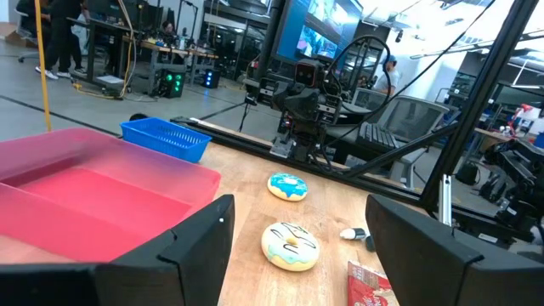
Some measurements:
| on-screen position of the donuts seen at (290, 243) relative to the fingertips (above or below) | below |
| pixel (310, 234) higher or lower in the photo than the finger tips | lower |
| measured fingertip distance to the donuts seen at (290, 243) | 11 inches |
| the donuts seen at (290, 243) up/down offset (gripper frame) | down by 7 inches |
